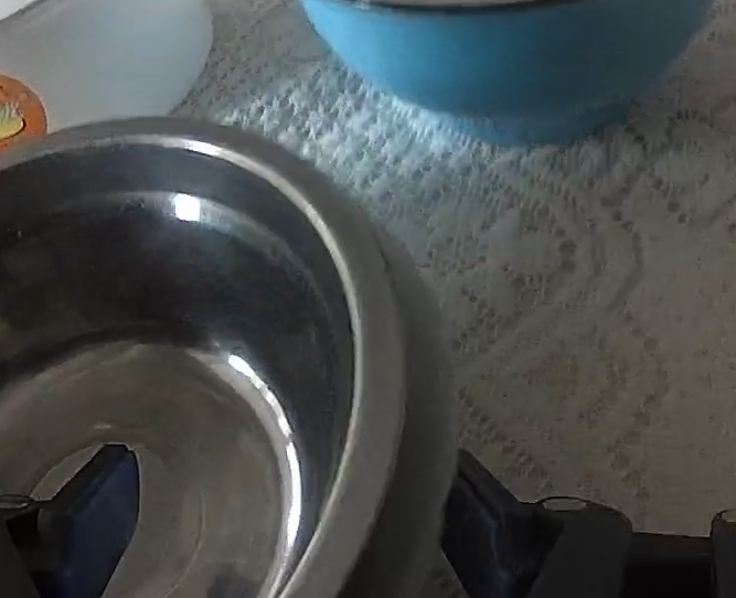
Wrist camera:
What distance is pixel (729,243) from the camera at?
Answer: 0.212 m
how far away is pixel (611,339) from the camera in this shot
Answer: 0.202 m
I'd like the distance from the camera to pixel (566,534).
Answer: 0.089 m
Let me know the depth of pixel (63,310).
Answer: 0.176 m
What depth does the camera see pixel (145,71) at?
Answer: 0.280 m
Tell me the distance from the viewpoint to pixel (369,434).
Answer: 0.104 m
